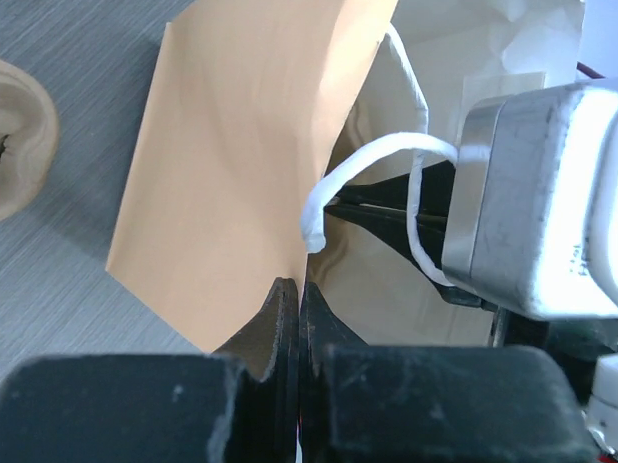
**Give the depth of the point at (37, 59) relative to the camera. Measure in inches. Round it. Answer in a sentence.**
The estimated depth of the point at (37, 59) from the camera is 12 inches.

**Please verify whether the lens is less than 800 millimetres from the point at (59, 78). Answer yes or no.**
yes

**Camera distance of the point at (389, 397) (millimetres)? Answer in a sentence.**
The point at (389, 397) has a depth from the camera of 32 millimetres.

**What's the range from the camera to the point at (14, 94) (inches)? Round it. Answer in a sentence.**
From the lens, the point at (14, 94) is about 10 inches away.

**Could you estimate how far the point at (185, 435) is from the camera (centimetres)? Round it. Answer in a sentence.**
The point at (185, 435) is at a depth of 3 centimetres.

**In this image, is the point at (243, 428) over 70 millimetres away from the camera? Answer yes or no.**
no

